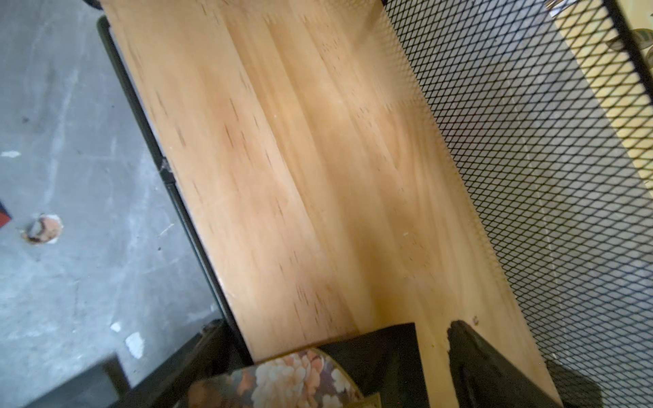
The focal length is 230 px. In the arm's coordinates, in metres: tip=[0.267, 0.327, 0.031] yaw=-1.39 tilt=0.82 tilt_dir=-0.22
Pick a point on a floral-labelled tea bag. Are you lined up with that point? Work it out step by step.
Floral-labelled tea bag: pixel (283, 381)
Spot straight below the gripper: (326, 330)
Gap right in the image ≈ -0.022 m
Gap up in the image ≈ -0.009 m
Image right, in the arm's axes = (cos(yaw), sin(yaw)) = (cos(-1.39), sin(-1.39)) = (0.180, -0.984)
Image up, in the arm's axes = (-sin(yaw), cos(yaw)) = (0.984, 0.180)
Move = gap right × image right + gap up × image up = -0.022 × (0.180, -0.984) + (-0.009) × (0.984, 0.180) = (-0.013, 0.020) m
Target = tip + move = (0.267, 0.327) + (-0.013, 0.020) = (0.254, 0.347) m
Length of the move = √((-0.013)² + 0.020²) = 0.024 m
Lined up (within 0.02 m)? 0.024 ≥ 0.02, so no
